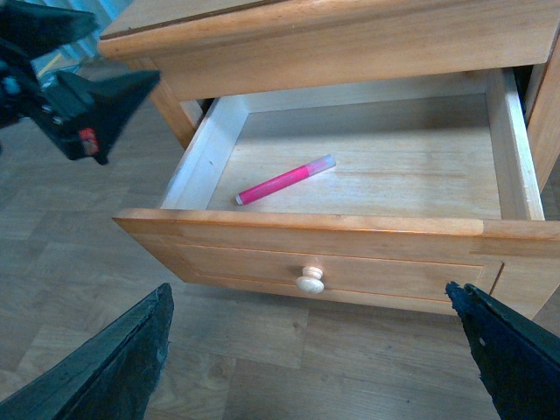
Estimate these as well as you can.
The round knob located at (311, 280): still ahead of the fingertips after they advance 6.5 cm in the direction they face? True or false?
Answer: true
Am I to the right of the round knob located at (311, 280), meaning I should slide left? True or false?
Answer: false
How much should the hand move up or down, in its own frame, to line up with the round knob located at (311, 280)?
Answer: down: 13.1 cm
